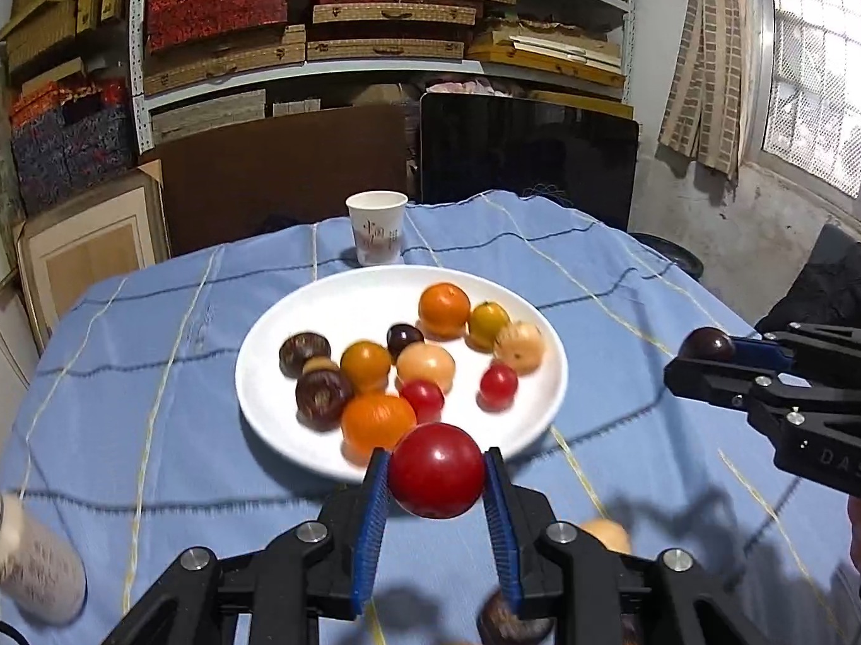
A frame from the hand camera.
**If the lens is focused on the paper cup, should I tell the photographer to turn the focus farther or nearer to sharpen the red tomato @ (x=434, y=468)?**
Nearer.

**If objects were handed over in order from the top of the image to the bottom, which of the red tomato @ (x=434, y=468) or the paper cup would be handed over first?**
The paper cup.

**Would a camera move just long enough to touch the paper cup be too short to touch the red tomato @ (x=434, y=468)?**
No.

